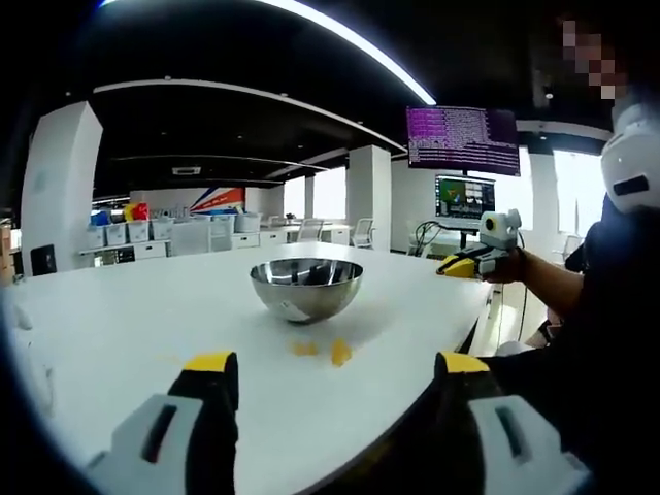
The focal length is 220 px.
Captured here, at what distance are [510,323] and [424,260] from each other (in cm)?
172.6

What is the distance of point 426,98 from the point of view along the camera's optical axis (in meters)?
2.14

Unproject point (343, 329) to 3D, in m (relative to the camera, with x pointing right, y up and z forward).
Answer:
(0.011, -0.128, 0.344)

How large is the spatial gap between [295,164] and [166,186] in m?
4.48

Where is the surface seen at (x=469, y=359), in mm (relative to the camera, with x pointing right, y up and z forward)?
(62, -50, 79)

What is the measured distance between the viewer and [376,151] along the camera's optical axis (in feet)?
14.83

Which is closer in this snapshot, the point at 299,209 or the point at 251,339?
the point at 251,339

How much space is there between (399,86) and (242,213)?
275.6cm

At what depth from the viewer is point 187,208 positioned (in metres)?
5.80

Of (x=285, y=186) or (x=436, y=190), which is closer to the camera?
(x=436, y=190)

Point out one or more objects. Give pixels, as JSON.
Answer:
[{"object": "white table", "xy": [125, 320]}, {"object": "stainless steel bowl", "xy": [306, 285]}]

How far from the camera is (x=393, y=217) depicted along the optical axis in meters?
5.20

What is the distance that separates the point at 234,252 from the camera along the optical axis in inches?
43.04

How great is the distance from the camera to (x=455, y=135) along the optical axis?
2.828 ft

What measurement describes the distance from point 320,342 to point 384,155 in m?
5.13

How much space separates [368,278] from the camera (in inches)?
25.26

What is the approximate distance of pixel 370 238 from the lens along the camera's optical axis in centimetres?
411.3

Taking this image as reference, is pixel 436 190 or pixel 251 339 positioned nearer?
pixel 251 339
